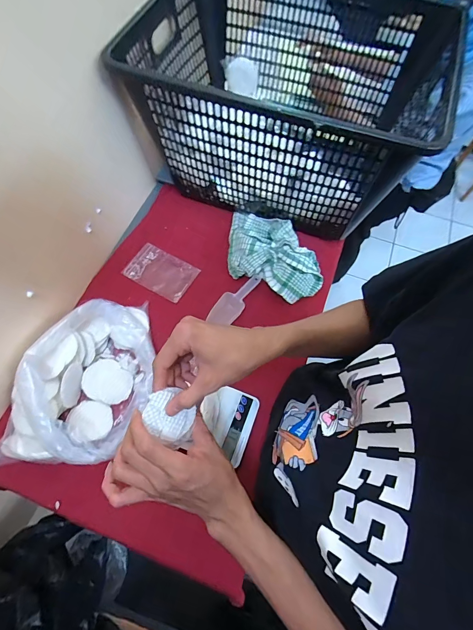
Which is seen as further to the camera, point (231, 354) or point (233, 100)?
point (233, 100)

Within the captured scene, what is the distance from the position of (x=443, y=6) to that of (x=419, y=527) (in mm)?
918

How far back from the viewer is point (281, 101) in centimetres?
85.7

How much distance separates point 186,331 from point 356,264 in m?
1.68

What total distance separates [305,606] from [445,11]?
3.329 feet

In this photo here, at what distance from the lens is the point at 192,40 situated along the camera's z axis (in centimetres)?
72.4

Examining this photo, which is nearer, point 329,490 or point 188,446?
point 329,490

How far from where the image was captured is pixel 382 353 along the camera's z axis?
31.3 centimetres

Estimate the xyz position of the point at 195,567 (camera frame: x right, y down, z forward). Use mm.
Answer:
(-66, 405, 509)

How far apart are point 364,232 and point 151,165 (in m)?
0.90

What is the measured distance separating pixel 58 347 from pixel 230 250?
40.8 centimetres

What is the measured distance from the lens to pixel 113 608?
65.6 centimetres

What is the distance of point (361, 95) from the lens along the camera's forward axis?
757 mm

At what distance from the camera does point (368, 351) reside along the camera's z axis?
33.9 centimetres

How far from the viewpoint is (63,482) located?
1.776 feet

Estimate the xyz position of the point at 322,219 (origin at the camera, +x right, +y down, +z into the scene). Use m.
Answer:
(0.186, -0.204, 0.684)

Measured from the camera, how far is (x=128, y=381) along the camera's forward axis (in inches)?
24.14

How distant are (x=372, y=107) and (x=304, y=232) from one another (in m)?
0.35

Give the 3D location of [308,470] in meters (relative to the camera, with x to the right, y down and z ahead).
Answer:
(0.083, 0.179, 0.365)

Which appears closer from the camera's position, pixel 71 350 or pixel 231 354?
pixel 231 354

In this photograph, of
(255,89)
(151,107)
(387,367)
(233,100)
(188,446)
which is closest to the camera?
(387,367)

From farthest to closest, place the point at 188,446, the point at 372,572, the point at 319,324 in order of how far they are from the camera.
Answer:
the point at 319,324, the point at 188,446, the point at 372,572

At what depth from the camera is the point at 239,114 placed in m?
0.50
